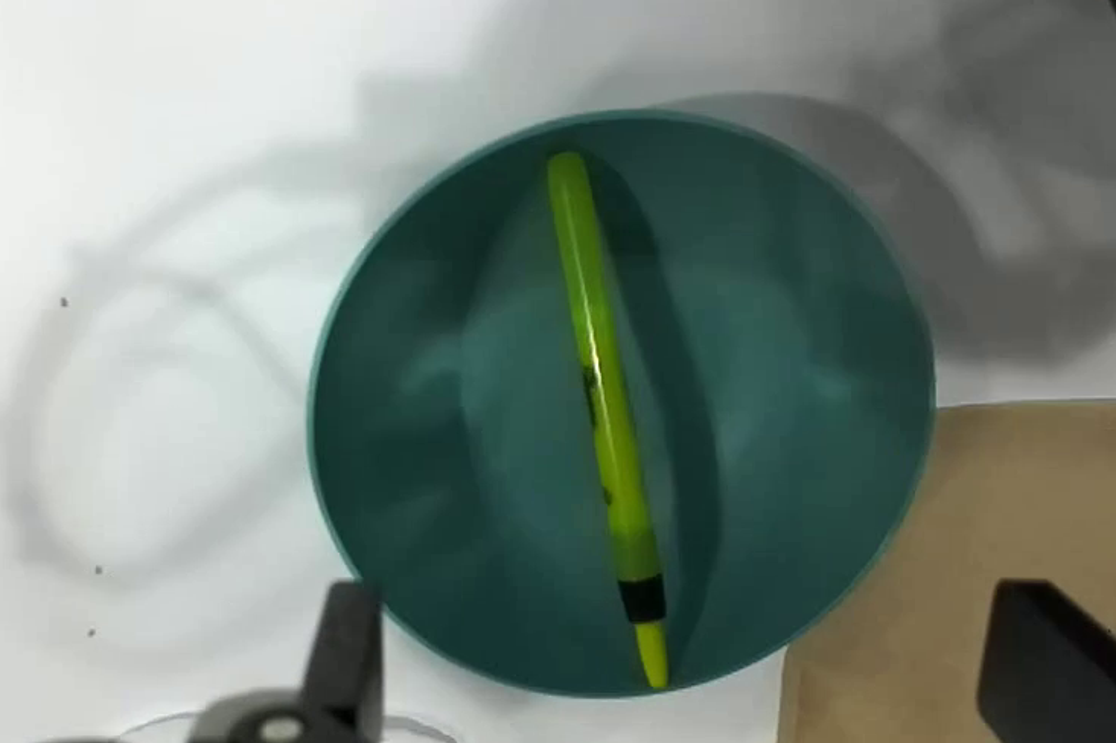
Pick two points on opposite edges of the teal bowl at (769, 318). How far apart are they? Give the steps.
Real span ≈ 17.5 cm
Edge pixels: (338, 545), (896, 266)
Span in pixels = √((896 - 338)² + (545 - 266)²) = 624 px
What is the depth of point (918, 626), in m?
0.415
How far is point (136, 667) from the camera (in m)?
0.406
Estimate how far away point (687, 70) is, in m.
0.327
